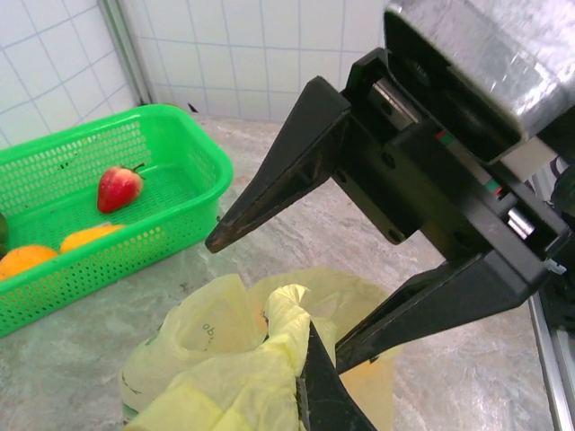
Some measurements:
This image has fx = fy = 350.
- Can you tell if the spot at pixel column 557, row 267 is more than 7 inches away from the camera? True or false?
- True
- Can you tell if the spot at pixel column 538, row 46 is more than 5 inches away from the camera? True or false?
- False
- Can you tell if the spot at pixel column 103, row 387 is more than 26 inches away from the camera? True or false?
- False
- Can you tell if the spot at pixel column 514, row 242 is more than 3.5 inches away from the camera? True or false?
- True
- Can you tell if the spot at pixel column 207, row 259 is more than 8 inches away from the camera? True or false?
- True
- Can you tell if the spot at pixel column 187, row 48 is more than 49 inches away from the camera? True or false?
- False
